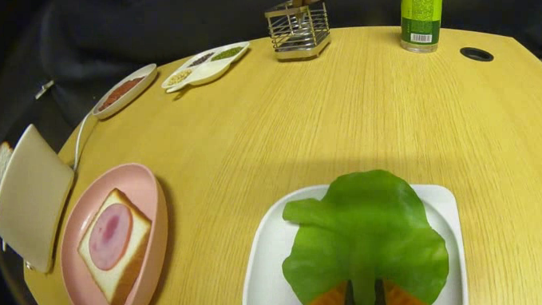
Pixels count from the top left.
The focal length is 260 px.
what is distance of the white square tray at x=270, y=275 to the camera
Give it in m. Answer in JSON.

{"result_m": 0.158}

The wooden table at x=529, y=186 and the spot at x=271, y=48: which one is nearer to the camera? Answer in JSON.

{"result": "wooden table at x=529, y=186"}

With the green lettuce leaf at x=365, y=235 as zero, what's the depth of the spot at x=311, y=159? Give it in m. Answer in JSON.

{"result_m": 0.087}

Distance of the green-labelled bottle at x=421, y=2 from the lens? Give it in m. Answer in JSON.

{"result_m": 0.275}

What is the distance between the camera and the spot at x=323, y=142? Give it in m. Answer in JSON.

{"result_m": 0.243}

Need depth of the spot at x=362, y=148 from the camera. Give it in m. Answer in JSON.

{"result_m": 0.221}

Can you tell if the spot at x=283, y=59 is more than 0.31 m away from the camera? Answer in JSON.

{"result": true}

